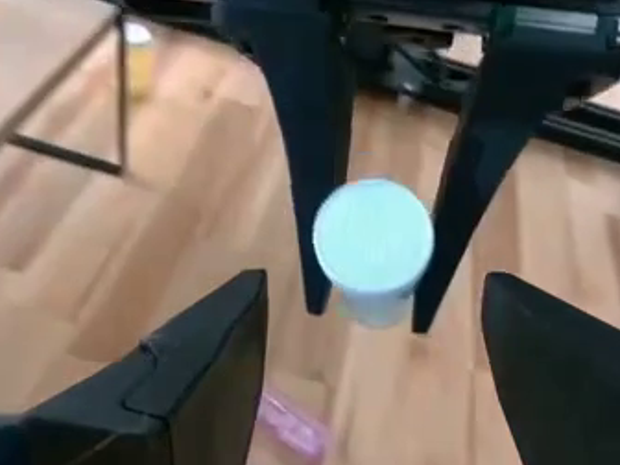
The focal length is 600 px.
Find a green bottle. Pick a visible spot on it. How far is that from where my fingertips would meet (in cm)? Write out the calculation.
Where the fingertips would meet: pixel (388, 301), depth ≈ 11.0 cm
Green bottle: pixel (373, 251), depth ≈ 13.2 cm
Ahead = object depth - fingertip depth = 13.2 - 11.0 = 2.2 cm
Right of the fingertips ≈ -0.1 cm
Down from the fingertips ≈ -0.7 cm
Total distance = √(ahead² + right² + down²) = √(2.2² + (-0.1)² + (-0.7)²) = 2.3 cm
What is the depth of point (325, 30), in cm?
15.0
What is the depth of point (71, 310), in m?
0.389
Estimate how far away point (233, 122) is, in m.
0.554
